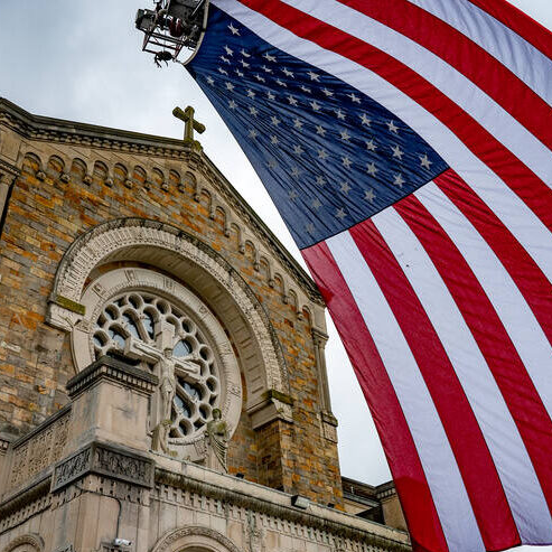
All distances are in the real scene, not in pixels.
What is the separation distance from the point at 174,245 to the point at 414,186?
767 centimetres

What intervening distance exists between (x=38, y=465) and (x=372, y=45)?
703 cm

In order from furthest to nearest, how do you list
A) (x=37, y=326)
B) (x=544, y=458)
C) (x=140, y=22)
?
1. (x=140, y=22)
2. (x=37, y=326)
3. (x=544, y=458)

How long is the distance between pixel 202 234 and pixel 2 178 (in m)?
4.93

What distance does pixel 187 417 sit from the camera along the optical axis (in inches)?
549

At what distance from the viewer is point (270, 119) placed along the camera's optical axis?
9373 millimetres

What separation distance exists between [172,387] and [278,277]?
5.41 m

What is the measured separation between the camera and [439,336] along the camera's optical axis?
848cm

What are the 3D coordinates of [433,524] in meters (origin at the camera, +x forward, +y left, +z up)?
(8.07, -1.87, -2.94)

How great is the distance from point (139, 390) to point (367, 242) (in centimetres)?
356

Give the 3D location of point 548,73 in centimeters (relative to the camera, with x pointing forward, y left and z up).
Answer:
(747, -295, 220)

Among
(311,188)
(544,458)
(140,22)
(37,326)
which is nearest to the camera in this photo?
(544,458)

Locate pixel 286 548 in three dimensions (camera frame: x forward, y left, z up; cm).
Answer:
(975, -14, -392)

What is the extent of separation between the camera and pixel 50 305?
11916 millimetres

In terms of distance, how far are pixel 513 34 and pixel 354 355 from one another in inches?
170

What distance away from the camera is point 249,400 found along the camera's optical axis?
15.2 metres

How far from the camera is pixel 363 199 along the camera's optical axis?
29.5 feet

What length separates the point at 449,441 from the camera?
8.24m

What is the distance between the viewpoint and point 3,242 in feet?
39.2

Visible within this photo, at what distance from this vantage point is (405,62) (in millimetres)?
8213

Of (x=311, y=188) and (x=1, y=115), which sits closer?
(x=311, y=188)
